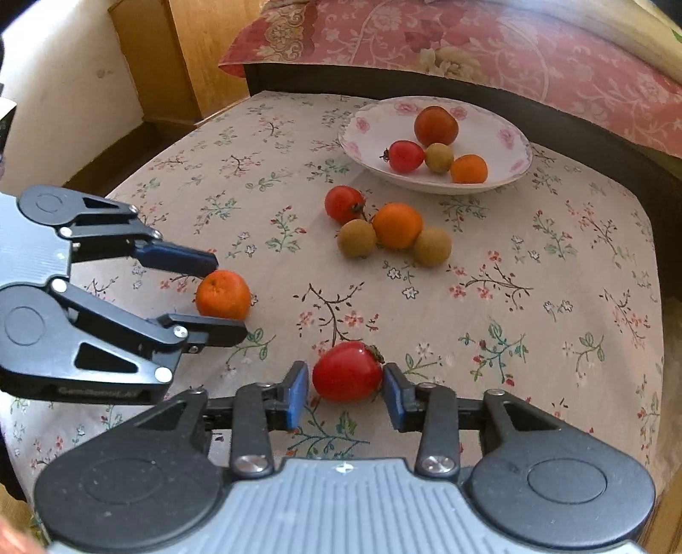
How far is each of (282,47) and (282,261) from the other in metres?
0.389

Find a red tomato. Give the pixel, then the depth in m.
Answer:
[348,372], 0.137 m

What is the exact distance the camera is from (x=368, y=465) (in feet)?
0.177

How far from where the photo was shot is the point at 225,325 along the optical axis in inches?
6.48

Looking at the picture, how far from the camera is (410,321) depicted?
0.189 metres

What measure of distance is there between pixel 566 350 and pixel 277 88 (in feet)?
1.735

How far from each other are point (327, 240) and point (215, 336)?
11.1 centimetres

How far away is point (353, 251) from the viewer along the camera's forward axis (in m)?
0.212

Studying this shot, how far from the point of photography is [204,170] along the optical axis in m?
0.315

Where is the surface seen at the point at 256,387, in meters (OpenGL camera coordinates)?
(-0.029, -0.030, -0.100)

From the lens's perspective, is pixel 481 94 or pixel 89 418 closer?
pixel 89 418

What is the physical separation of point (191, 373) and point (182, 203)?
0.189 meters

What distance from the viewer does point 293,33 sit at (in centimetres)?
34.9

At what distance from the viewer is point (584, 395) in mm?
142

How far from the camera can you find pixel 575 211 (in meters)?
0.227

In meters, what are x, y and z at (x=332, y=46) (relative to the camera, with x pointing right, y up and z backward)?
(-0.014, 0.350, -0.343)

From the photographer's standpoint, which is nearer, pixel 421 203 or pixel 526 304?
pixel 526 304

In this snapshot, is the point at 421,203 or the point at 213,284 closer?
the point at 213,284
